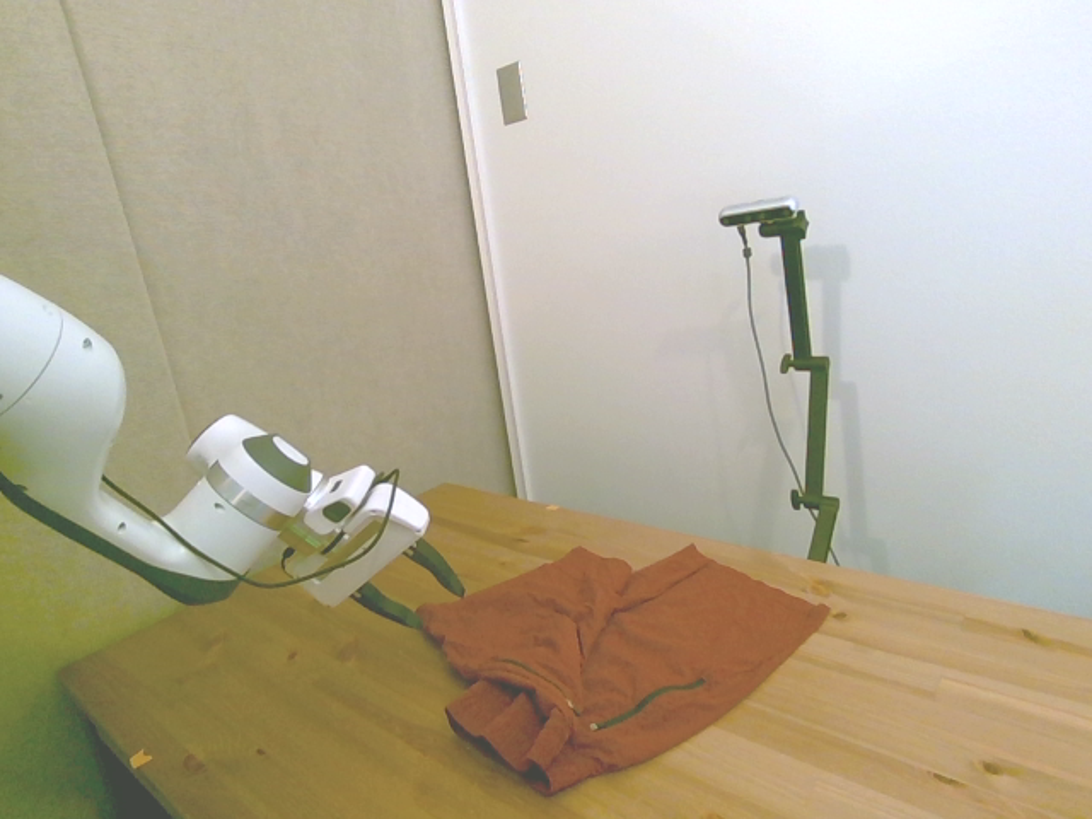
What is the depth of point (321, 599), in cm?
84.7
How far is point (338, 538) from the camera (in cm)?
78.2
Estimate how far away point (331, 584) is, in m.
0.832
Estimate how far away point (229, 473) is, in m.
0.657
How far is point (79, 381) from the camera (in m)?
0.484
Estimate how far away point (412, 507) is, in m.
0.779
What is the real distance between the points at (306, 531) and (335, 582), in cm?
10.3
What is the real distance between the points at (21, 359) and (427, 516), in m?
0.430
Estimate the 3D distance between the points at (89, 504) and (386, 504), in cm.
28.6
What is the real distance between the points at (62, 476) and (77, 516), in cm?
4.9
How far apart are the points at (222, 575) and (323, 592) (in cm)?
19.7
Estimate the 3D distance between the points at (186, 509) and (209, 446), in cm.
8.1
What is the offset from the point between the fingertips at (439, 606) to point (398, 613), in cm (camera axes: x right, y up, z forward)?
-5.2, -0.9, 0.0
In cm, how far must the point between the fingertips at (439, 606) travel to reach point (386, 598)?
6.8
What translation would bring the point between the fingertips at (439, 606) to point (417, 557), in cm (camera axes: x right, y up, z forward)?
-1.8, 7.4, -5.3
